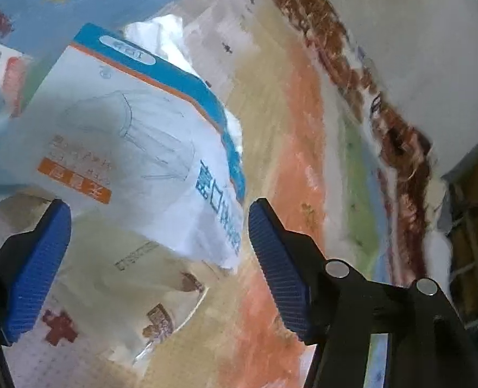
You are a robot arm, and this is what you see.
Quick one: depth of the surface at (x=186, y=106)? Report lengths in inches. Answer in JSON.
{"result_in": 5.9}
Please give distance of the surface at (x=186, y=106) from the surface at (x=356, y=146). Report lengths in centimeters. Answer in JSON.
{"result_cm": 62.6}
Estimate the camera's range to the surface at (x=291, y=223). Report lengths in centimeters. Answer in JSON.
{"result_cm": 33.8}
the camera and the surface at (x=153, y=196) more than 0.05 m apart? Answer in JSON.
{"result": true}
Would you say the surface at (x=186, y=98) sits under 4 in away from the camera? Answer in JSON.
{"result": false}
